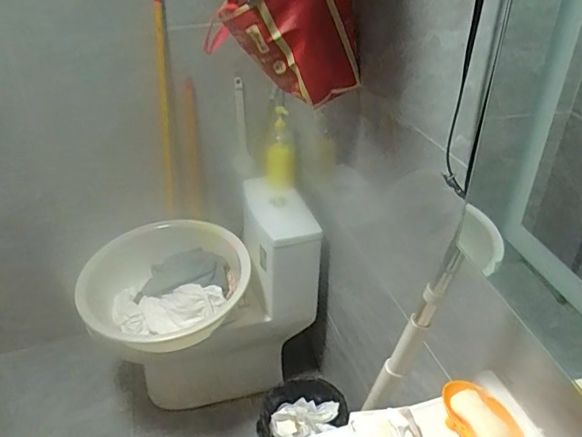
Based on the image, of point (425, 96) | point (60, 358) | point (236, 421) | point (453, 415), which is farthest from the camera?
point (60, 358)

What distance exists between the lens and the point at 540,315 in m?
1.896

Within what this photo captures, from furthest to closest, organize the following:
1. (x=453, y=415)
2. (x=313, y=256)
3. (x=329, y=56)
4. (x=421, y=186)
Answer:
1. (x=313, y=256)
2. (x=329, y=56)
3. (x=421, y=186)
4. (x=453, y=415)

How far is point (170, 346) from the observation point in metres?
1.240

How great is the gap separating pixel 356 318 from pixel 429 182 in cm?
57.3

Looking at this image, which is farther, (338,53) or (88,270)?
(88,270)

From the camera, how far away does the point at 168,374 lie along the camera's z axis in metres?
1.559

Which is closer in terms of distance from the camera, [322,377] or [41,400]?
[322,377]

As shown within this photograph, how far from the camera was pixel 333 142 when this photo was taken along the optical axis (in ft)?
4.687

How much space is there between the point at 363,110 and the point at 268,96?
0.605m

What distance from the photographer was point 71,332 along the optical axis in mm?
1760

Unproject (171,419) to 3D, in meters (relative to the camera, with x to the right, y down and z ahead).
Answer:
(-0.386, 0.650, 1.579)

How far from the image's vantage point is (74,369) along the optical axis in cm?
171.0

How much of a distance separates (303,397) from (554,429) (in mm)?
849

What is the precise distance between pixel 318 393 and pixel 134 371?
620 mm

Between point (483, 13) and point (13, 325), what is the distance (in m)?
1.778

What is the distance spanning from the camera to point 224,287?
1.408m

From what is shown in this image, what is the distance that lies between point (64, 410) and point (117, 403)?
0.631 ft

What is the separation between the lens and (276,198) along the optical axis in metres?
1.602

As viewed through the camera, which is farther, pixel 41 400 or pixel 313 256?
pixel 41 400

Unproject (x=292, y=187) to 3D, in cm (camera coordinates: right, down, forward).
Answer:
(0.6, -10.2, 161.3)

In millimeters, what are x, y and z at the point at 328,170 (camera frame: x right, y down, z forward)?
(114, -148, 1505)

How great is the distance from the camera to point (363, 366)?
4.300 feet
